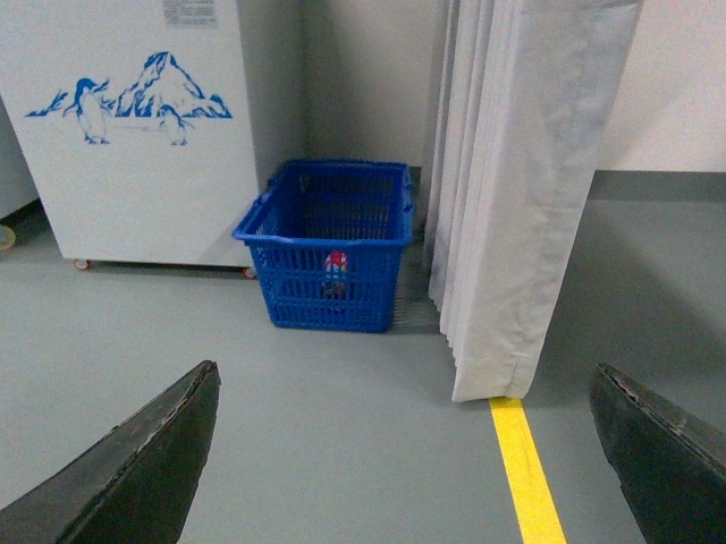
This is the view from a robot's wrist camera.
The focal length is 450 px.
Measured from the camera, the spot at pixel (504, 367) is 28.0 inches away.
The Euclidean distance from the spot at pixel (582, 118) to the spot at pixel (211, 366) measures 21.2 inches.
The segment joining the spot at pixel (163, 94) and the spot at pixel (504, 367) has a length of 30.6 inches.
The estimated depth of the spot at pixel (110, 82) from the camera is 32.7 inches.
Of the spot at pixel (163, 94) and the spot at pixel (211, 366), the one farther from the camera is the spot at pixel (163, 94).
